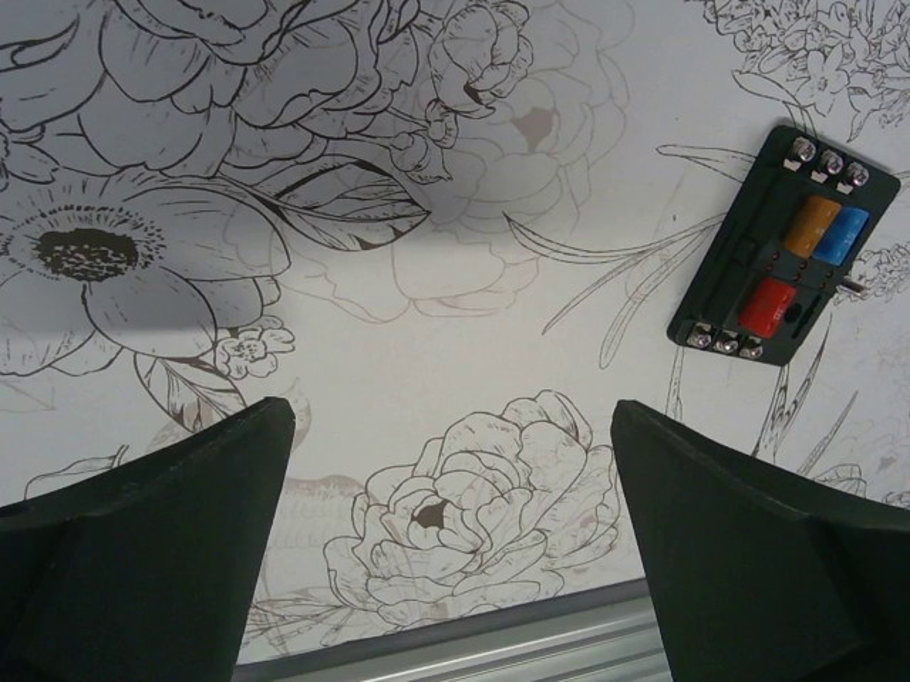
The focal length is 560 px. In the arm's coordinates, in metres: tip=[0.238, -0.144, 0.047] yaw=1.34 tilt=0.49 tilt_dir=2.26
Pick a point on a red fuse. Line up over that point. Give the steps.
Red fuse: at (772, 297)
Going straight down, the gripper lands at: (397, 337)
Offset right in the picture ≈ 0.125 m
Offset up in the picture ≈ 0.010 m
Picture right, in the arm's axes = (cos(yaw), sin(yaw)) = (cos(1.34), sin(1.34)) = (0.229, 0.973)
Picture up, in the arm's axes = (-sin(yaw), cos(yaw)) = (-0.973, 0.229)
Move = offset right × picture right + offset up × picture up = 0.125 × (0.229, 0.973) + 0.010 × (-0.973, 0.229) = (0.019, 0.124) m
New position = tip + move = (0.238, -0.144) + (0.019, 0.124) = (0.257, -0.020) m
Length of the move = √(0.019² + 0.124²) = 0.125 m
Lined up to begin with (within 0.02 m)? 0.125 ≥ 0.02, so no
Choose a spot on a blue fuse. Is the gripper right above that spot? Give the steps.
Blue fuse: at (839, 240)
Going straight down, the gripper lands at: (397, 337)
Offset right in the picture ≈ 0.146 m
Offset up in the picture ≈ 0.028 m
Picture right, in the arm's axes = (cos(yaw), sin(yaw)) = (cos(1.34), sin(1.34)) = (0.229, 0.973)
Picture up, in the arm's axes = (-sin(yaw), cos(yaw)) = (-0.973, 0.229)
Move = offset right × picture right + offset up × picture up = 0.146 × (0.229, 0.973) + 0.028 × (-0.973, 0.229) = (0.006, 0.148) m
New position = tip + move = (0.238, -0.144) + (0.006, 0.148) = (0.244, 0.004) m
Length of the move = √(0.006² + 0.148²) = 0.148 m
Lined up (within 0.02 m)? 0.148 ≥ 0.02, so no
